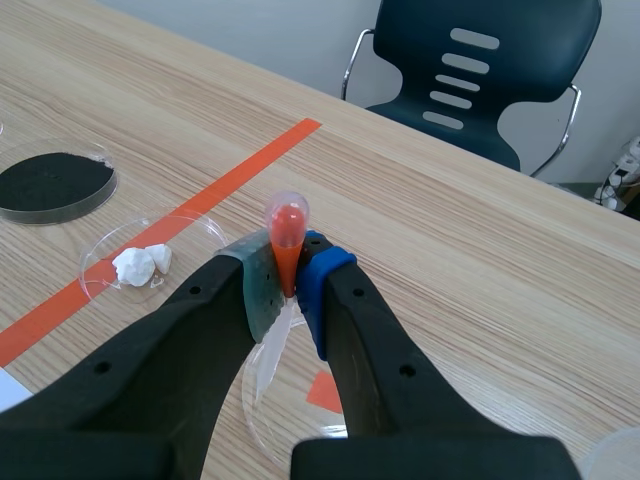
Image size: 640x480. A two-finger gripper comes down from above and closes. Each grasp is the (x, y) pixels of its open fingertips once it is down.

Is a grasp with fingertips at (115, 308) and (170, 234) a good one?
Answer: Yes

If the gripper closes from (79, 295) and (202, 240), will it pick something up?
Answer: Yes

